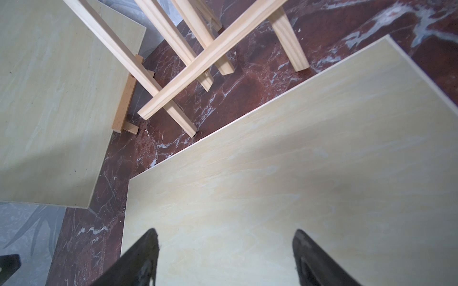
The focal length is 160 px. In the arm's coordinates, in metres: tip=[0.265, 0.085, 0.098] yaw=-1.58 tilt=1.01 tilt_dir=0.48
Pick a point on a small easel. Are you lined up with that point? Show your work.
Small easel: at (121, 125)
Going straight down, the gripper lands at: (275, 227)
Gap right in the picture ≈ -0.328 m
Gap up in the picture ≈ 0.186 m
Picture right, in the arm's axes = (cos(yaw), sin(yaw)) = (cos(-1.58), sin(-1.58)) = (-0.009, -1.000)
Picture up, in the arm's axes = (-sin(yaw), cos(yaw)) = (1.000, -0.009)
Move = gap right × picture right + gap up × picture up = -0.328 × (-0.009, -1.000) + 0.186 × (1.000, -0.009) = (0.189, 0.326) m
Goal = tip + move = (0.265, 0.085) + (0.189, 0.326) = (0.454, 0.411) m
Length of the move = √(0.189² + 0.326²) = 0.377 m
Lined up (within 0.02 m)? 0.377 ≥ 0.02, so no
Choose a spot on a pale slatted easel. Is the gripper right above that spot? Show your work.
Pale slatted easel: at (231, 36)
Going straight down, the gripper lands at: (275, 227)
Gap right in the picture ≈ 0.004 m
Gap up in the picture ≈ 0.160 m
Picture right, in the arm's axes = (cos(yaw), sin(yaw)) = (cos(-1.58), sin(-1.58)) = (-0.009, -1.000)
Picture up, in the arm's axes = (-sin(yaw), cos(yaw)) = (1.000, -0.009)
Move = gap right × picture right + gap up × picture up = 0.004 × (-0.009, -1.000) + 0.160 × (1.000, -0.009) = (0.160, -0.005) m
Goal = tip + move = (0.265, 0.085) + (0.160, -0.005) = (0.425, 0.080) m
Length of the move = √(0.160² + (-0.005)²) = 0.160 m
Lined up (within 0.02 m)? 0.160 ≥ 0.02, so no
